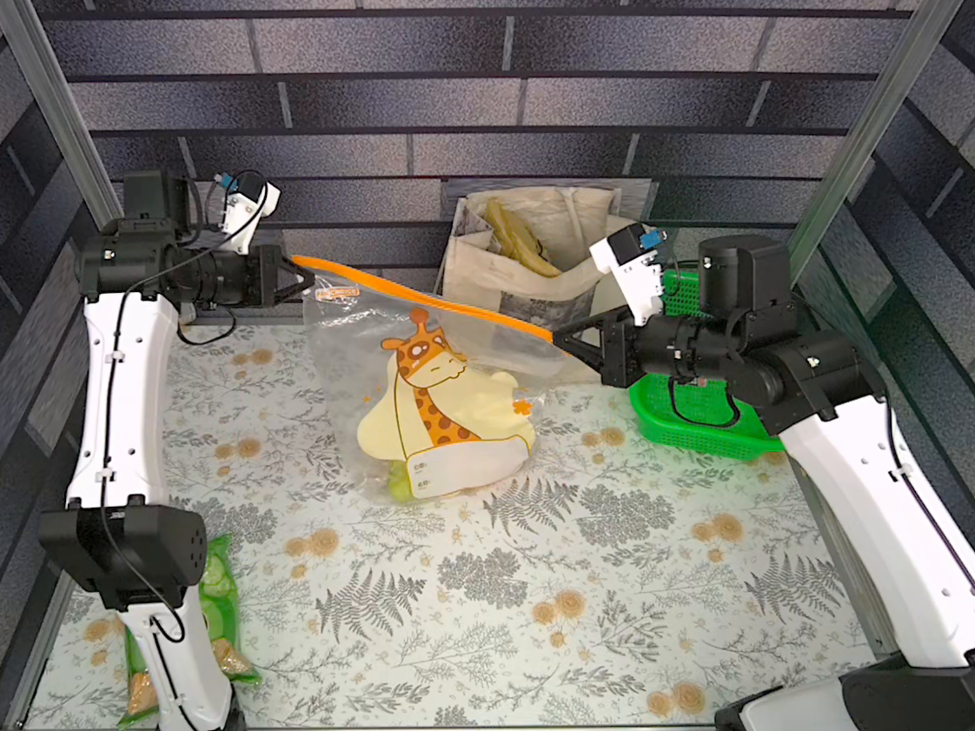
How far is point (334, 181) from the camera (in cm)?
104.6
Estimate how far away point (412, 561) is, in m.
0.928
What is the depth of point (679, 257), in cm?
117.2
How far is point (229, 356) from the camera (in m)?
1.182
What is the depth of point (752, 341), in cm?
51.4
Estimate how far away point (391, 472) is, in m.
0.923
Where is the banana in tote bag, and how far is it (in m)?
(516, 239), 0.965 m
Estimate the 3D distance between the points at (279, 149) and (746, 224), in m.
0.810
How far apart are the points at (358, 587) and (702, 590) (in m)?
0.491
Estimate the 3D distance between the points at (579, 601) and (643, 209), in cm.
66.3
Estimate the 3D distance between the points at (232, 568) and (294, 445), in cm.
22.3
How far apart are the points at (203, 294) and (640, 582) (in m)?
0.707
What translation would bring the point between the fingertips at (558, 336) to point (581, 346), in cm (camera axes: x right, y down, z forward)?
2.3, 1.1, -1.1
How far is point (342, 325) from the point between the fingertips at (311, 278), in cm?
7.3
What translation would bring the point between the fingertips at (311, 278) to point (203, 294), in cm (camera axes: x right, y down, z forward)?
-8.9, 3.5, -11.9
